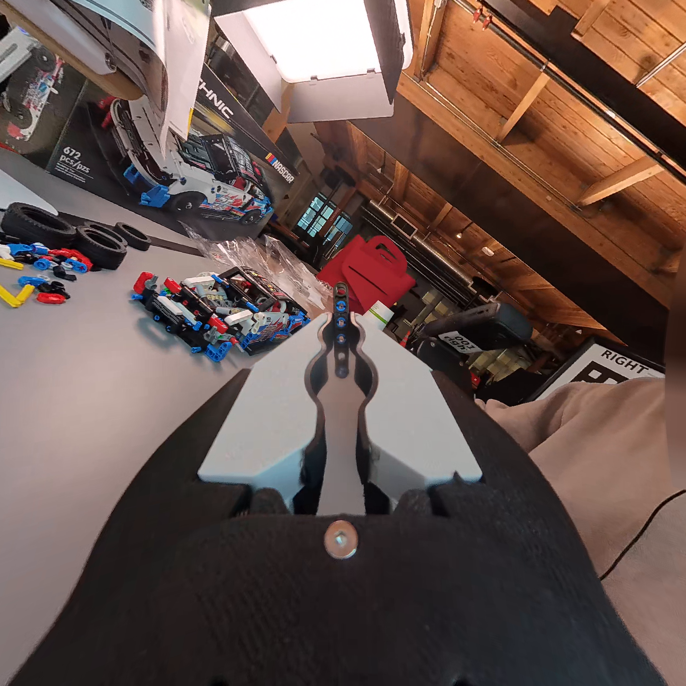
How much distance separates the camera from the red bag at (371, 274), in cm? 110.9
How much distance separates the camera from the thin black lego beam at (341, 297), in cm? 13.9
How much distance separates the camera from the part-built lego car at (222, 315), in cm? 32.4
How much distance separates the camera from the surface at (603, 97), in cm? 212.1
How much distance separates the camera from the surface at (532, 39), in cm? 212.2
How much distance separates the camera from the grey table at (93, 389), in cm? 17.7
